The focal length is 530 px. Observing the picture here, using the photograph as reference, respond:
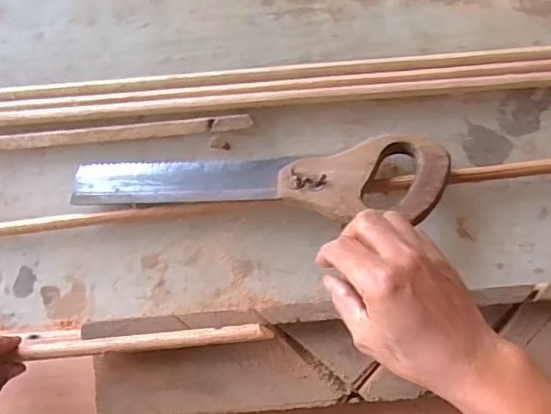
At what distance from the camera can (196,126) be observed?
531mm

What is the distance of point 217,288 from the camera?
1.734ft

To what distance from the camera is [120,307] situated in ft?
1.742

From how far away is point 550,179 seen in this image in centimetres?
51.9

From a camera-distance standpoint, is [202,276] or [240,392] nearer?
[240,392]

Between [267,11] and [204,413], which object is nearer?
[204,413]

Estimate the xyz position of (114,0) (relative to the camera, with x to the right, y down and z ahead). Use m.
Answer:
(-0.170, -0.216, 0.588)

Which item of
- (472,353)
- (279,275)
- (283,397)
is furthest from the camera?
(279,275)

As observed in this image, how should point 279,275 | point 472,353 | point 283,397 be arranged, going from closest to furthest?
1. point 472,353
2. point 283,397
3. point 279,275

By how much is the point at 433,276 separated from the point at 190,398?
239mm

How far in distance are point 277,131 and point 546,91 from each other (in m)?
0.277

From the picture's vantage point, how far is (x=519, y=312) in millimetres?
456

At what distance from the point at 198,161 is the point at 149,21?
0.542ft

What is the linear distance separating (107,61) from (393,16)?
0.981ft

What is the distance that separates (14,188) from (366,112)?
0.367 metres

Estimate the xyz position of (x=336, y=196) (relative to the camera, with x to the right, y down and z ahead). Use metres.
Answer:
(0.055, -0.009, 0.487)

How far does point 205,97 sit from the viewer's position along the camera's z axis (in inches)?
21.00

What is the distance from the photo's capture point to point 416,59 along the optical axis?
1.748 ft

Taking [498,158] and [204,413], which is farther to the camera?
[498,158]

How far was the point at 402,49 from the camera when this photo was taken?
1.830 ft

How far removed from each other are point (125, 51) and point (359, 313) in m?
0.372

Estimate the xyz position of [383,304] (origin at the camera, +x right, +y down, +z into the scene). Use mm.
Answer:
(74, 67, 358)

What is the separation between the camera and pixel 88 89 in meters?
0.543
